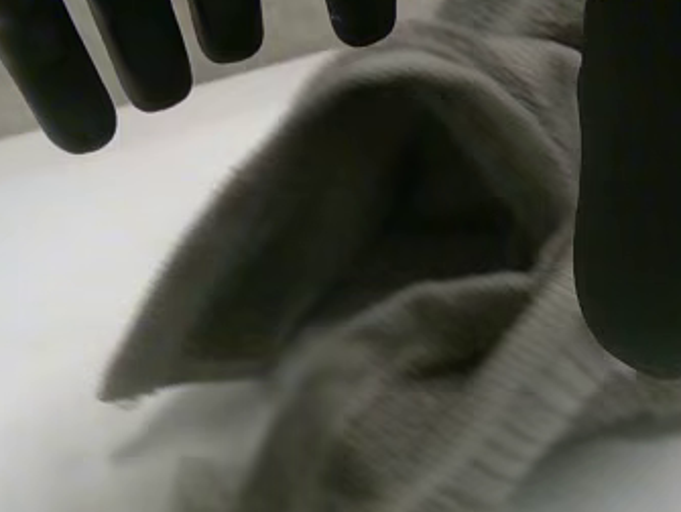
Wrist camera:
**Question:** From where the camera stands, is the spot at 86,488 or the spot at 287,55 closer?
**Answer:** spot at 86,488

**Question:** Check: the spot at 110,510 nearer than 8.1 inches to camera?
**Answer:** Nope

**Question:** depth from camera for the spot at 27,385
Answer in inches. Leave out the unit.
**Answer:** 16.9

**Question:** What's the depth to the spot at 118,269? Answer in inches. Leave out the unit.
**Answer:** 20.1

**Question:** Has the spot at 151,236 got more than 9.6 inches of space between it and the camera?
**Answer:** Yep

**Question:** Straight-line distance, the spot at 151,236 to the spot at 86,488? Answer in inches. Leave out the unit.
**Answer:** 8.0

